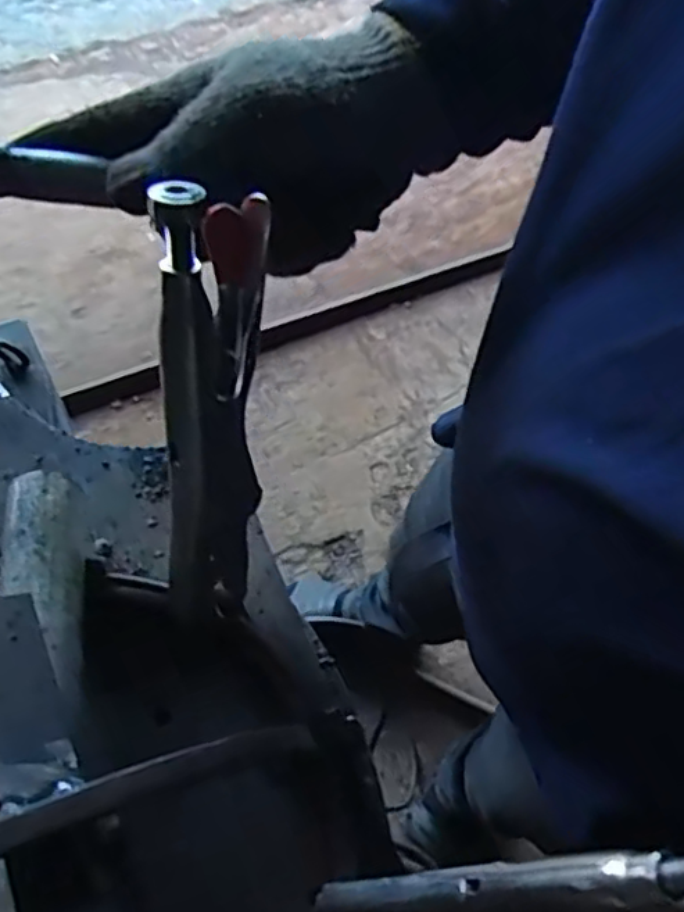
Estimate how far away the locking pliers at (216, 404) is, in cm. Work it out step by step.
Edge pixels: (197, 186), (197, 623)
True span across the line of sight ≈ 15.4 cm
Span in the image = 623 − 186 = 437 px
Focal length ≈ 810 px
Depth = focal length × true span ÷ span in the image = 810 × 15.4 ÷ 437 = 28.5 cm
